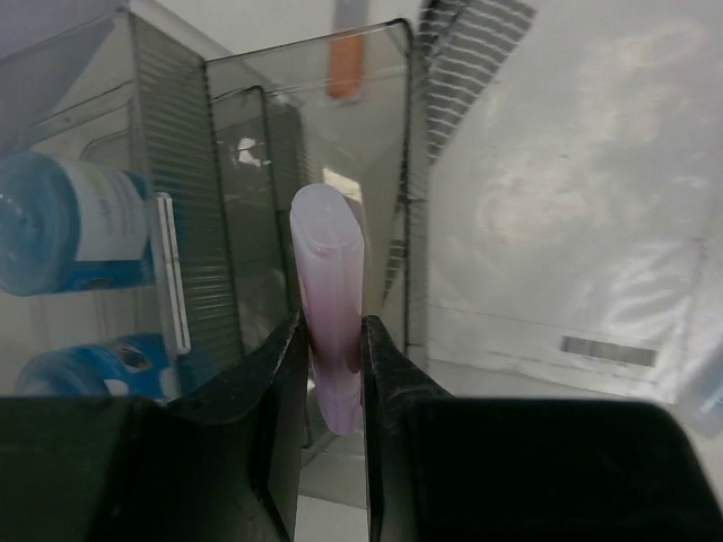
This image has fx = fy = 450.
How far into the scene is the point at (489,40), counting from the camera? 0.277 m.
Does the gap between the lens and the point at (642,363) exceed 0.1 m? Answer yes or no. Yes.
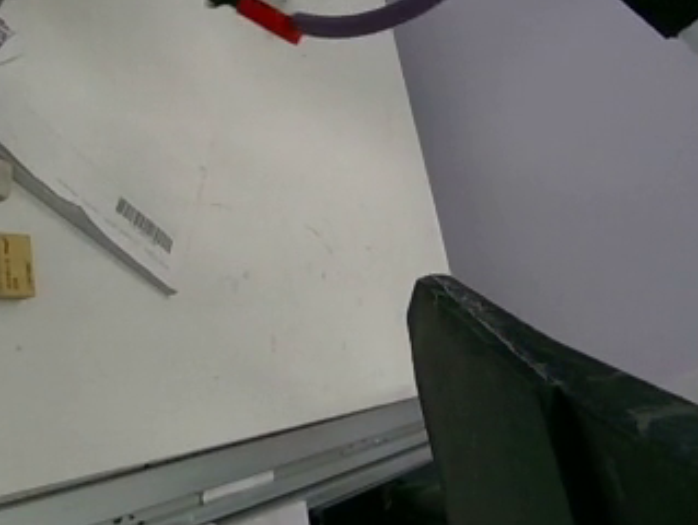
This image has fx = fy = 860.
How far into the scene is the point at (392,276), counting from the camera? 0.777 m.
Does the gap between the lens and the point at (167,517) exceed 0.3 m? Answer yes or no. Yes.
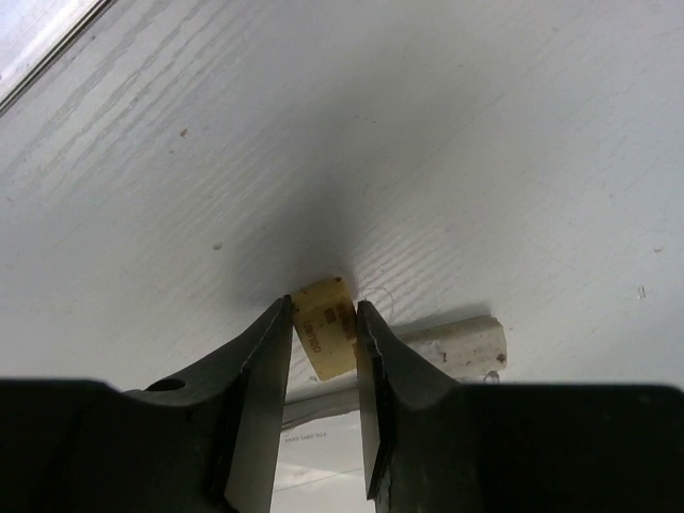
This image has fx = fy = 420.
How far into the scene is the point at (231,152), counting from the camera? 0.133 m.
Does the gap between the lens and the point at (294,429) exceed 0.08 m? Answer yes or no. Yes.
